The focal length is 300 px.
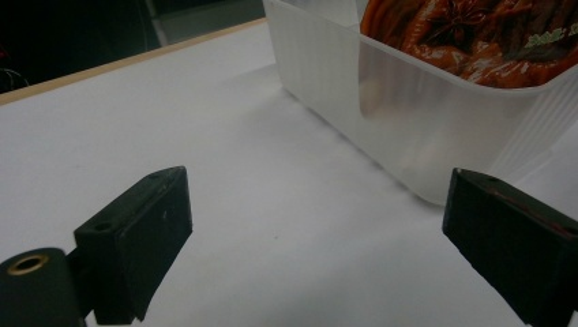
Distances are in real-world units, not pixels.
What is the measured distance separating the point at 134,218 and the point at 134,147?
0.228m

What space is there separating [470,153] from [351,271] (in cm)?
9.2

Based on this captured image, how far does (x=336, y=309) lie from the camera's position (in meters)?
0.155

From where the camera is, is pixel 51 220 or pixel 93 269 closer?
pixel 93 269

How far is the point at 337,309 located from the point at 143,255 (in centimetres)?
11.7

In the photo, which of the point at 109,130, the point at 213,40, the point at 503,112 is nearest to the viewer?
the point at 503,112

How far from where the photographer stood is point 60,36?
136.1cm

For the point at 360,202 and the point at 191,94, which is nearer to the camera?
the point at 360,202

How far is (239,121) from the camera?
0.286 meters

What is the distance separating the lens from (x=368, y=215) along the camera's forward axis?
0.197 meters

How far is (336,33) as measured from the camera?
0.194m

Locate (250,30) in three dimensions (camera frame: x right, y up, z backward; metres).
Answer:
(-0.058, 0.206, -0.459)

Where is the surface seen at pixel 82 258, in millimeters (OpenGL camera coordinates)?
(-44, -20, -63)

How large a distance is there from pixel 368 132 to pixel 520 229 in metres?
0.155

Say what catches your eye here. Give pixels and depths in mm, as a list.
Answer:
- tub (397,115): 179 mm

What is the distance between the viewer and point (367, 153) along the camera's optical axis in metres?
0.229

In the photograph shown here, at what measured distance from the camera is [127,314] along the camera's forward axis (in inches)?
2.62

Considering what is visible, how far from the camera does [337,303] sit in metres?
0.157
